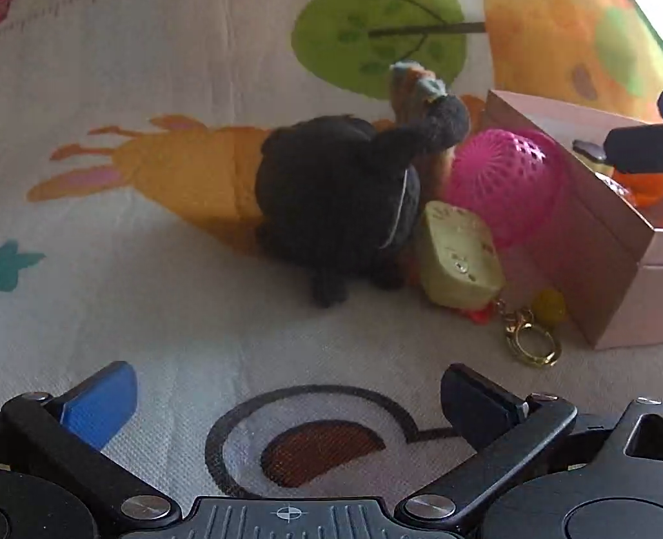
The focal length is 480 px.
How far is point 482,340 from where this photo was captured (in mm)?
208

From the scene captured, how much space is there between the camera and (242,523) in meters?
0.06

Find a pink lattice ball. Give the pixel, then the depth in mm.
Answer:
(505, 186), 232 mm

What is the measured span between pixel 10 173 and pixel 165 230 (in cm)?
15.1

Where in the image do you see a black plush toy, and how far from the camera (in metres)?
[338,192], 0.200 metres

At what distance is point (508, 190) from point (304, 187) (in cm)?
10.6

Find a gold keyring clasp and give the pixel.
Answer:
(534, 341)

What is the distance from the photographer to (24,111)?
388mm

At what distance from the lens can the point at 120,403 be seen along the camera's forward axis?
11.4 cm

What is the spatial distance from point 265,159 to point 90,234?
9.6 centimetres

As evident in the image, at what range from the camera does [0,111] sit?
385 mm

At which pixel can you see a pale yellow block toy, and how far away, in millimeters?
(460,257), 213 millimeters

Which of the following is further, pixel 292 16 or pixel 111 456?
pixel 292 16

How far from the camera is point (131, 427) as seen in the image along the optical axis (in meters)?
0.14

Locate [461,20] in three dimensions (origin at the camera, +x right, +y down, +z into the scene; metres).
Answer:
(0.125, -0.226, 0.393)

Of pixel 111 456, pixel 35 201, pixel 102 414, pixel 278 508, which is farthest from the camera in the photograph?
pixel 35 201

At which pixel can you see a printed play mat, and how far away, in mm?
(157,18), 394 mm

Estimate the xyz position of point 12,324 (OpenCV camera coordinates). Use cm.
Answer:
(-12.8, 2.4, 16.4)

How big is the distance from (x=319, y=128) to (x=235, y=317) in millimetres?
91

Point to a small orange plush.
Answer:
(415, 89)

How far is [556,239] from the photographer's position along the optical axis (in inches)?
9.41

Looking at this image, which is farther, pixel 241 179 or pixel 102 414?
pixel 241 179

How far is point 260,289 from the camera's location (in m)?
0.22
